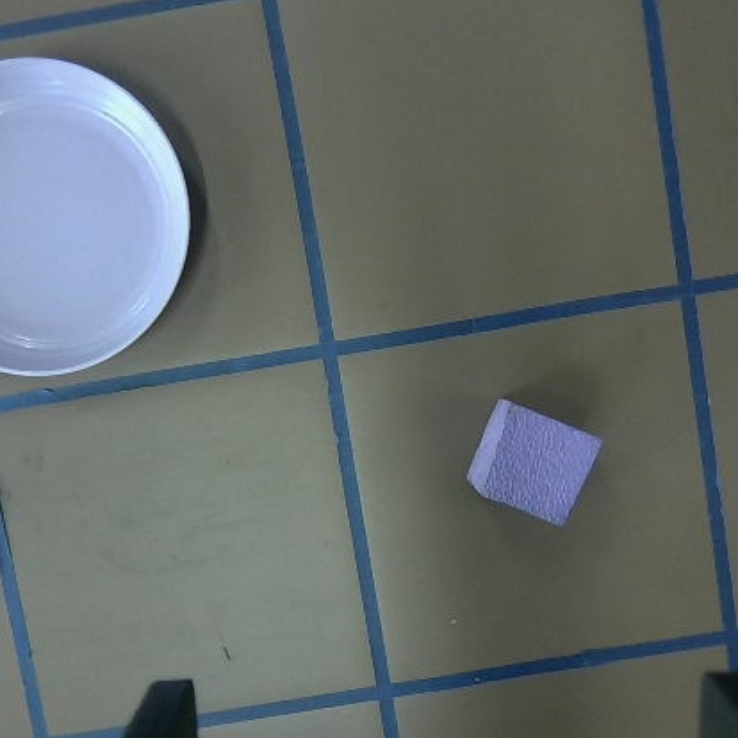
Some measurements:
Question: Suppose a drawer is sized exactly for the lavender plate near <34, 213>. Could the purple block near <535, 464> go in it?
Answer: Yes

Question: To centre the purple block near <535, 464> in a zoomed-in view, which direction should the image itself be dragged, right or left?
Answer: Left

